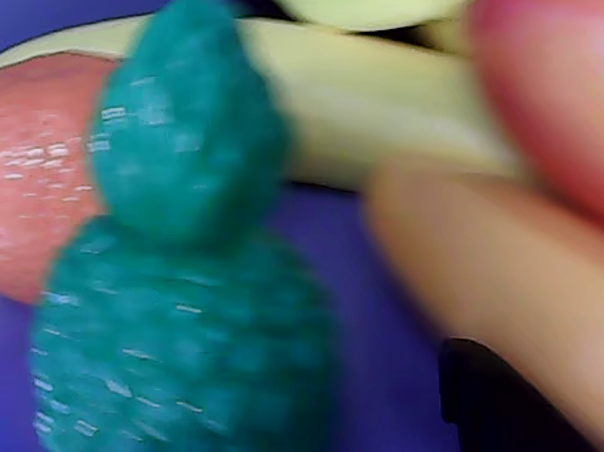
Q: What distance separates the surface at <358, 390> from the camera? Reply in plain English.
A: Looking through the camera, the surface at <358, 390> is about 15.0 cm away.
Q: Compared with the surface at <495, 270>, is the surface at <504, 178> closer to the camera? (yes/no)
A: no
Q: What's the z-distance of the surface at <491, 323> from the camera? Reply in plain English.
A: The surface at <491, 323> has a depth from the camera of 12.9 cm.
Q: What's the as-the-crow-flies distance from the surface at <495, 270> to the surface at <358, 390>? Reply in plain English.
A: The surface at <495, 270> and the surface at <358, 390> sit about 3.5 cm from each other.
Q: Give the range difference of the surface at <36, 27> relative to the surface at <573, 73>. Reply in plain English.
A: The distance from the camera to the surface at <36, 27> exceeds that to the surface at <573, 73> by 10.7 cm.
